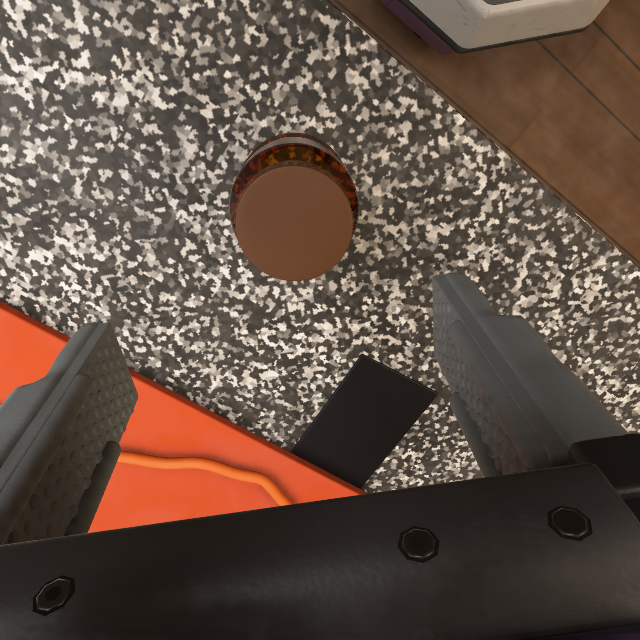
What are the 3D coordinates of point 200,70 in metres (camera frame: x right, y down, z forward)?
(-0.076, -0.158, 0.316)

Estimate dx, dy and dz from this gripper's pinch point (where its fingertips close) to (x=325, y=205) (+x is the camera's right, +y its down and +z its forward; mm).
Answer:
(15, -65, 103)

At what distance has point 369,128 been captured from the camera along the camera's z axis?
335 millimetres

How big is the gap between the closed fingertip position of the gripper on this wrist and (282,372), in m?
0.265

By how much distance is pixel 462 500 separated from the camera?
63mm

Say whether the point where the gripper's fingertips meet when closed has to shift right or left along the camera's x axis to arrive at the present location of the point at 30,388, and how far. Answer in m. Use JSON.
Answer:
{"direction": "left", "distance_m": 0.056}

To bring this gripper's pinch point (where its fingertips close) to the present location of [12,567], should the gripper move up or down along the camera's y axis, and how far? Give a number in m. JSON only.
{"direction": "down", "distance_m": 0.025}

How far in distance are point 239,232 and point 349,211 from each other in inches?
2.30

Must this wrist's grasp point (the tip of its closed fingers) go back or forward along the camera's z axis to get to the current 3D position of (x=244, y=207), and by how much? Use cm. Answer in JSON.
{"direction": "forward", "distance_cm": 10.2}

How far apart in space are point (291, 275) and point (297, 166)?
58mm

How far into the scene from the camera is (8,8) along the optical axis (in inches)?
11.68

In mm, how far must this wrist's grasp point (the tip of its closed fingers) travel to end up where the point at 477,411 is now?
63

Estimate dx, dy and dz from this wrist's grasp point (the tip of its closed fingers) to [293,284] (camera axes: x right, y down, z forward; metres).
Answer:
(-0.008, -0.033, 0.228)

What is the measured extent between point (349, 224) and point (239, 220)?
0.188ft

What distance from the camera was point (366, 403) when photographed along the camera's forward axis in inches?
16.89

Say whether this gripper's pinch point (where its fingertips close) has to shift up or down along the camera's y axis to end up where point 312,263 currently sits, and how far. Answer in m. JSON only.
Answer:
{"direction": "up", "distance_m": 0.036}

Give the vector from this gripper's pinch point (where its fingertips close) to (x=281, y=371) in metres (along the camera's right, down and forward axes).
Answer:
(-0.019, 0.037, 0.262)

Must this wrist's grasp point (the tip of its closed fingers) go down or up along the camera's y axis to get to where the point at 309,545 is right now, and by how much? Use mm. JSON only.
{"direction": "down", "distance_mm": 21}

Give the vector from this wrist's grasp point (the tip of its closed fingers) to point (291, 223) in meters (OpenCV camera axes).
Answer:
(-0.002, -0.056, 0.107)

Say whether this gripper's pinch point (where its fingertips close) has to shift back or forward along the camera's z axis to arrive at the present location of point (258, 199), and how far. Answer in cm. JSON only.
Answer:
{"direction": "forward", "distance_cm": 10.0}
